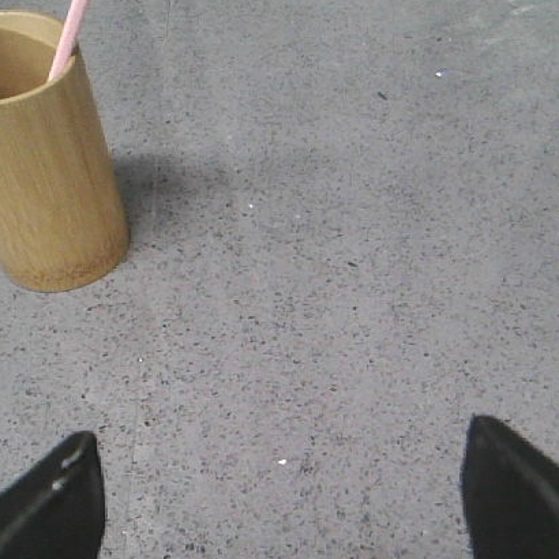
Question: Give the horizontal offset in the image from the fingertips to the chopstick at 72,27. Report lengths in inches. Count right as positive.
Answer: -3.8

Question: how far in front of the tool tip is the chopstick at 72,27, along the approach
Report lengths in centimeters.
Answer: 22.5

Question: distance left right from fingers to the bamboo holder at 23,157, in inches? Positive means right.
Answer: -4.8

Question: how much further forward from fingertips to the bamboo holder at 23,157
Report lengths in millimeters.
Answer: 214

